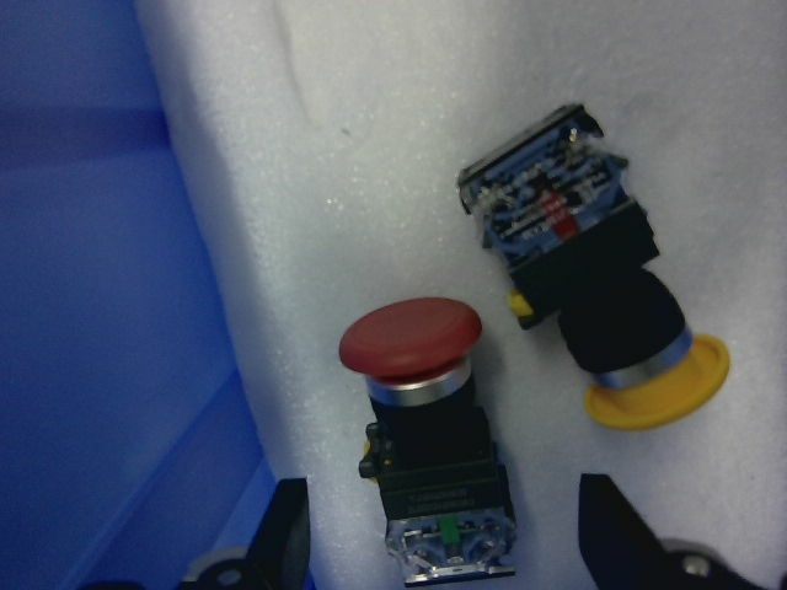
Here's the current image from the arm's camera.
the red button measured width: 43 mm
